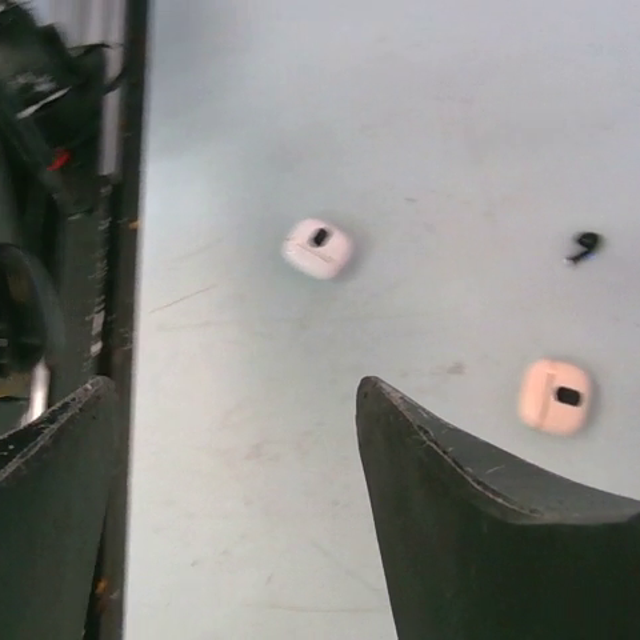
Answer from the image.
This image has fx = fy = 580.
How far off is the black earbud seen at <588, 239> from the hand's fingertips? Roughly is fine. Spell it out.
Forty-three centimetres
